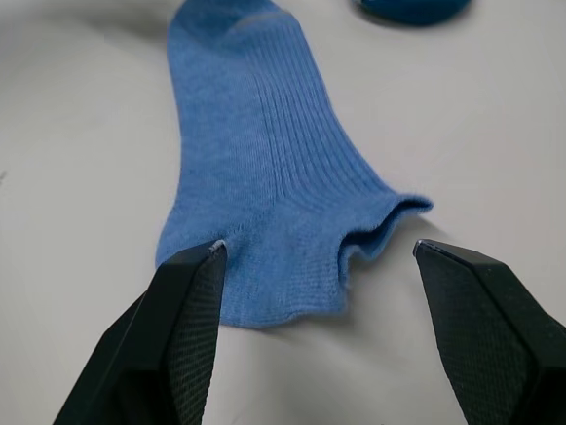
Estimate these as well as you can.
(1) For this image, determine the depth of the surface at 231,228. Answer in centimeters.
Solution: about 15.9 cm
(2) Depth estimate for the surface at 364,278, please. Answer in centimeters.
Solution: about 13.1 cm
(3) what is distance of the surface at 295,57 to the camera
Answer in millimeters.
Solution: about 213 mm
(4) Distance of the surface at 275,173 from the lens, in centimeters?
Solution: about 17.4 cm
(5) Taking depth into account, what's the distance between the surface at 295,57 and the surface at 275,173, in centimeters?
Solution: about 8.0 cm
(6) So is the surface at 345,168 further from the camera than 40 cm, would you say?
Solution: no
